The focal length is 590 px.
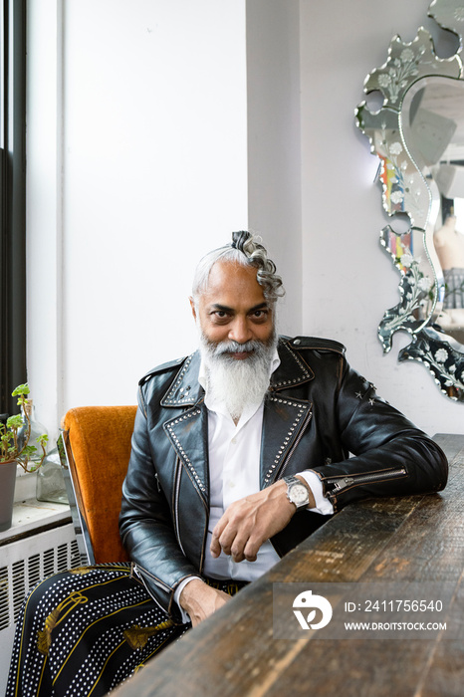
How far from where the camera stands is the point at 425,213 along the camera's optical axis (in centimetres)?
246

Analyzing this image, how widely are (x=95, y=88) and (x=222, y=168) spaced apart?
736 millimetres

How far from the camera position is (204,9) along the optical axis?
7.38ft

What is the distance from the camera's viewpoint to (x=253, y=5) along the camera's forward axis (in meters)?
2.24

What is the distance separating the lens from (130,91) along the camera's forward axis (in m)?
2.42

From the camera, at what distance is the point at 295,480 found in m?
1.35

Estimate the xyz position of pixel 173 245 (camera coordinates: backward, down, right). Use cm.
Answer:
(-233, -40, -23)

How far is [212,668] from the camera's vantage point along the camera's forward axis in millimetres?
613

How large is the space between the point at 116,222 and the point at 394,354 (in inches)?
50.9

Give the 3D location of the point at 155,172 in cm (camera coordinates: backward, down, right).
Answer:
(-237, -70, -30)

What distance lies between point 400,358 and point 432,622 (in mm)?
1859

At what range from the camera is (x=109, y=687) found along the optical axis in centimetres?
126

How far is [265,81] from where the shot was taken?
92.4 inches

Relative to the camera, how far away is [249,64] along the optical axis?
2201mm

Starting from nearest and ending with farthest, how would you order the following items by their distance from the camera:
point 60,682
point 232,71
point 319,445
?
point 60,682 < point 319,445 < point 232,71

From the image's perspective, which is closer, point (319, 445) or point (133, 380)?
point (319, 445)

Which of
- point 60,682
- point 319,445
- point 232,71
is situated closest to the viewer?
point 60,682

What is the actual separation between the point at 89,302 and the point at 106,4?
1.23 metres

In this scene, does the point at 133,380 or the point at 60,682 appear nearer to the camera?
the point at 60,682

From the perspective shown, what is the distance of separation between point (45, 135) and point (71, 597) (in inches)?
77.1

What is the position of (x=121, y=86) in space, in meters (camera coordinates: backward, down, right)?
(-2.44, -1.08, -0.45)

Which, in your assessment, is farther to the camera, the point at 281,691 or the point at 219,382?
the point at 219,382

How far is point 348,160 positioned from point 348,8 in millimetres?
689
